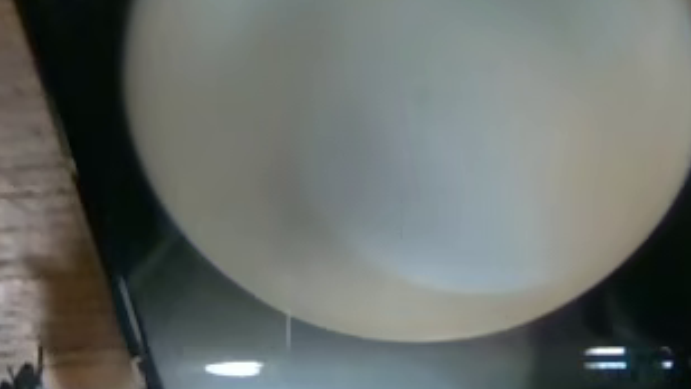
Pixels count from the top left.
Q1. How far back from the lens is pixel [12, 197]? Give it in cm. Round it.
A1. approx. 9 cm

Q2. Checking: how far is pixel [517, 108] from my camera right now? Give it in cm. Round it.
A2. approx. 7 cm

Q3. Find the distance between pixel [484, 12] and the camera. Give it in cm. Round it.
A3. approx. 7 cm

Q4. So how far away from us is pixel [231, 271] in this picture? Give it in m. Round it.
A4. approx. 0.09 m

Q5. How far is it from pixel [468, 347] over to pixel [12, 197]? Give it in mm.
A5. approx. 57 mm

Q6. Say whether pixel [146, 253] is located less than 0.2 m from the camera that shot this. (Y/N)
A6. Y

